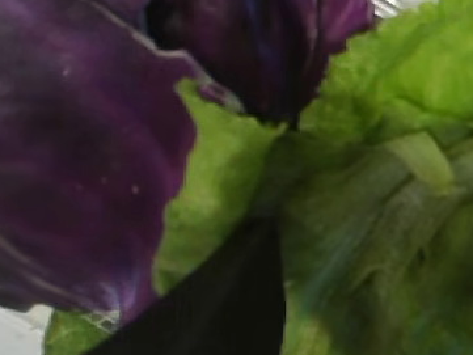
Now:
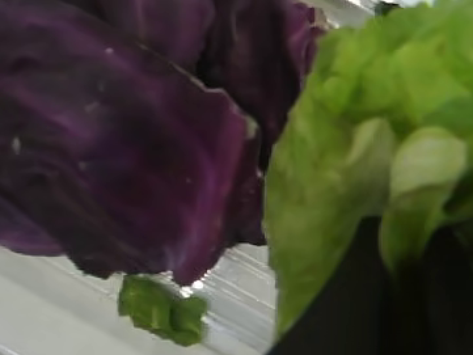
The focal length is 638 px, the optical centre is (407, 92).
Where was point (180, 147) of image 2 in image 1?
[118, 141]
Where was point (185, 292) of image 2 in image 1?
hidden
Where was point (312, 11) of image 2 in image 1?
out of view
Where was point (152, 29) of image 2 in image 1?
out of view
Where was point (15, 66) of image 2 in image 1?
out of view
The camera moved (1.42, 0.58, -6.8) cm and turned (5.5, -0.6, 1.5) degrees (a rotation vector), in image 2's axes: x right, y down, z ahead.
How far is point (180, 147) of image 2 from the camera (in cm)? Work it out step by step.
In image 1: (118, 141)
Lens distortion: small
With the camera's turn undone = (118, 141) rotated by (-5.5, 0.6, -1.5) degrees = (125, 210)
Shift in y = 210 - 147 = 63 px
Pixels from centre = 210 - 92 = 118 px
Depth = (focal length · move down - pixels from centre · move ahead) / shift = (638 · 0.58 - 118 · (-6.8)) / 63 = (370.04 - (-802.4)) / 63 = 1172.44 / 63 = 18.6 cm
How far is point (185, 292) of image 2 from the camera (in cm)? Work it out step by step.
In image 1: hidden, so can't triangulate
Depth by eye ≈ 21.9 cm
